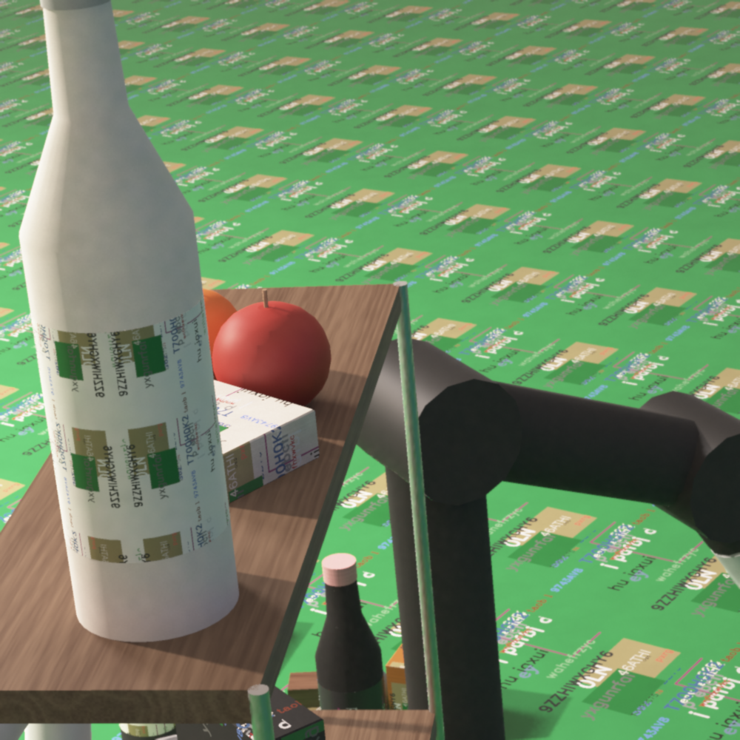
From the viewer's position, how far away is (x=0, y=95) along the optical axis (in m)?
4.487

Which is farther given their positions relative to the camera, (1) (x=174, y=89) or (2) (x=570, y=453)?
(1) (x=174, y=89)

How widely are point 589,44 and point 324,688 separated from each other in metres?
2.710

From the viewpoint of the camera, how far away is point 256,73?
14.697 feet

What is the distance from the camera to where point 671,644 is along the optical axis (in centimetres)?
223.1

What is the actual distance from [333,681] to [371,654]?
0.135 feet

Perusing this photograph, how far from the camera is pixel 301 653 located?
227.6 centimetres

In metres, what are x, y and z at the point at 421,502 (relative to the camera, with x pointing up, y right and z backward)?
(-0.087, 0.034, -1.456)

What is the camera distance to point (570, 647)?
7.352ft

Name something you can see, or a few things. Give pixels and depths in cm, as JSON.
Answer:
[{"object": "bottle", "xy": [347, 644], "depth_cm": 196.1}]

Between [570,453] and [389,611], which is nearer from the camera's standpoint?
[570,453]

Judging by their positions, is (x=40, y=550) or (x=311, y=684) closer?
(x=40, y=550)

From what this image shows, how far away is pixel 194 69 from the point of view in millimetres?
4550

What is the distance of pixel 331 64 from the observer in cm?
449.5

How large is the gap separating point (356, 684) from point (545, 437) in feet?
1.326

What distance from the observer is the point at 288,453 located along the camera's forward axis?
1148 millimetres

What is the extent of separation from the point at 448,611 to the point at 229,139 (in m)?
2.485

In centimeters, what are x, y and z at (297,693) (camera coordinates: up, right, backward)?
(-31.6, -7.1, -216.9)
